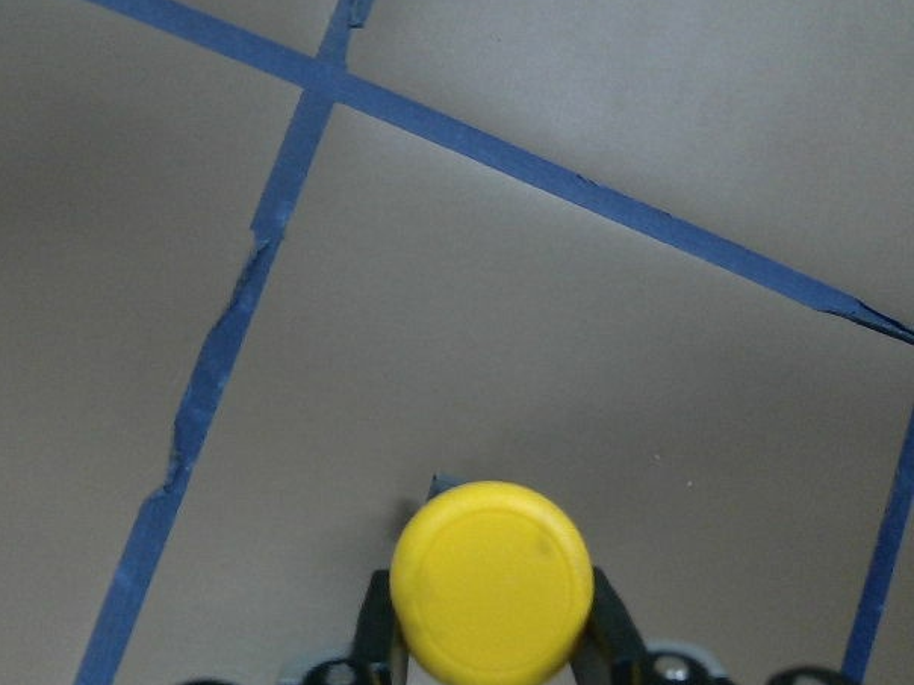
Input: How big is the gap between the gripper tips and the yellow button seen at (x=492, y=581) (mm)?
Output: 21 mm.
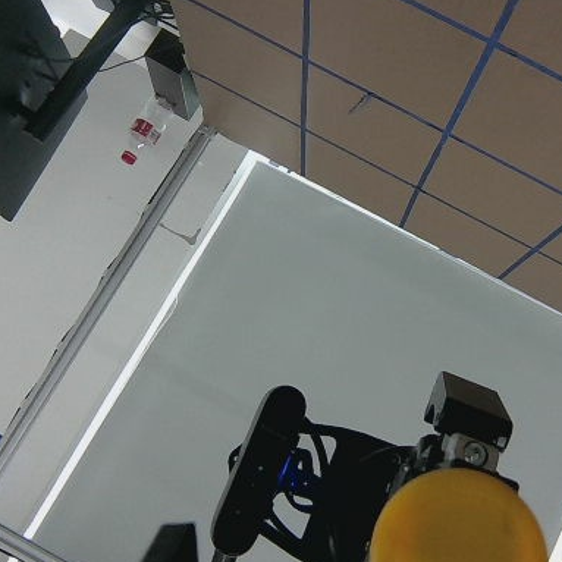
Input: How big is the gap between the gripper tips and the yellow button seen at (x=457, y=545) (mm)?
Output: 20 mm.
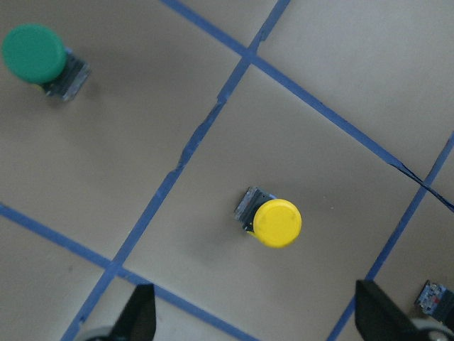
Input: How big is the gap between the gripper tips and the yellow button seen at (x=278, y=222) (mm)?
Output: 105 mm.
